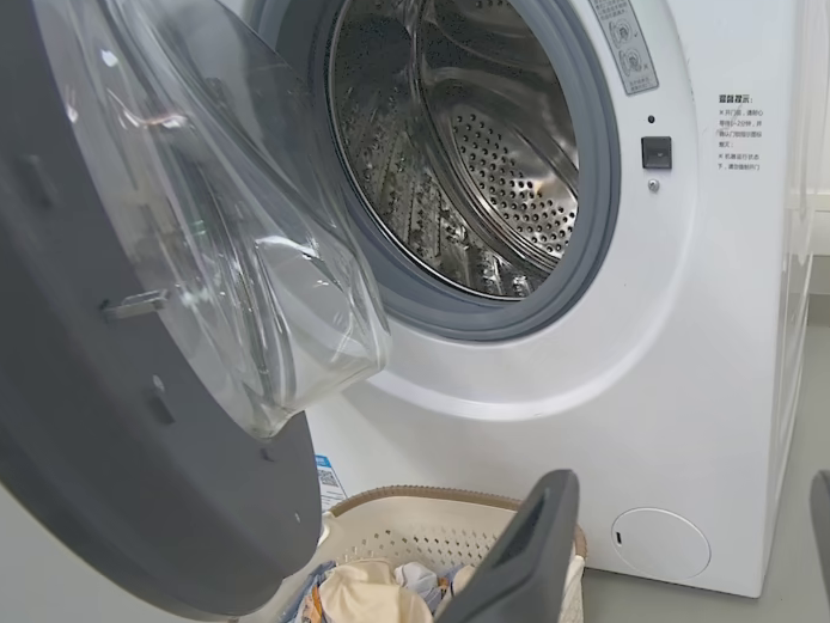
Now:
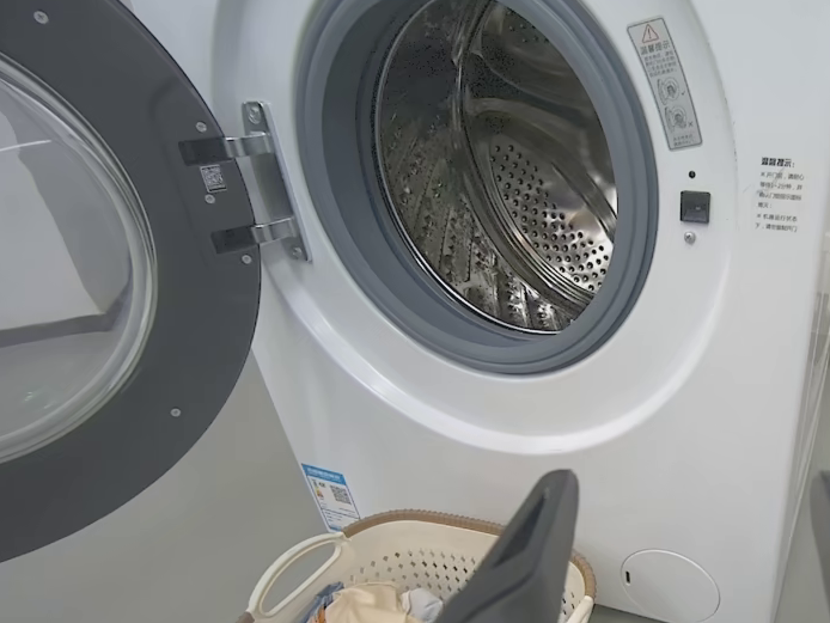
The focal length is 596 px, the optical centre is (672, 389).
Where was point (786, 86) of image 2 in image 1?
[738, 19]
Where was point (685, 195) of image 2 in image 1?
[646, 141]
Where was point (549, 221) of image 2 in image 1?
[517, 191]
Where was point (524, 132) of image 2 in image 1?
[486, 100]
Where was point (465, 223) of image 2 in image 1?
[432, 197]
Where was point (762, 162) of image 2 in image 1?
[720, 99]
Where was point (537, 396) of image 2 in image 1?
[514, 362]
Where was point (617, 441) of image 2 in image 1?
[597, 401]
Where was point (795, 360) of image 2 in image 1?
[767, 303]
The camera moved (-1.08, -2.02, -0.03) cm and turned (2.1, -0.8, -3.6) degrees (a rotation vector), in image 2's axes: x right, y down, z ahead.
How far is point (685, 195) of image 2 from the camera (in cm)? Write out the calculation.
In image 1: (646, 141)
Lens distortion: small
Corrected for the turn = (646, 141) rotated by (-2.1, 0.8, 3.6) degrees = (669, 165)
Parallax in y = 165 − 195 = -30 px
Pixels from centre = 165 − 389 = -224 px
Depth = (focal length × move down − pixels from centre × move ahead) / parallax = (596 × (-2.02) − (-224) × (-0.03)) / (-30) = (-1203.92 − 6.72) / (-30) = -1210.64 / (-30) = 40.4 cm
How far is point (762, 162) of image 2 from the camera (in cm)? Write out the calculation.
In image 1: (720, 99)
Lens distortion: small
Corrected for the turn = (720, 99) rotated by (-2.1, 0.8, 3.6) degrees = (745, 129)
Parallax in y = 129 − 162 = -33 px
Pixels from centre = 129 − 389 = -260 px
Depth = (focal length × move down − pixels from centre × move ahead) / parallax = (596 × (-2.02) − (-260) × (-0.03)) / (-33) = (-1203.92 − 7.8) / (-33) = -1211.72 / (-33) = 36.7 cm
